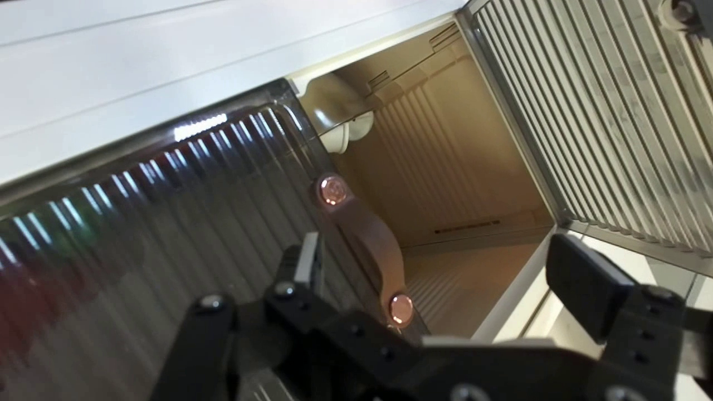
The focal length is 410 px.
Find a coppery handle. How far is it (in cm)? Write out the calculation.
Pixel: (365, 230)
Edge pixels: (326, 174), (413, 312)
Span in the image = sqrt((413 - 326)**2 + (312 - 174)**2) = 163 px
Real span ~ 9.2 cm
Distance = focal length * real span / span in the image = 410 * 9.2 / 163 = 23.1 cm
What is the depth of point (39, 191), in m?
0.155
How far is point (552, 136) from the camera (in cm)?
33.6
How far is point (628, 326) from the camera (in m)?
0.093
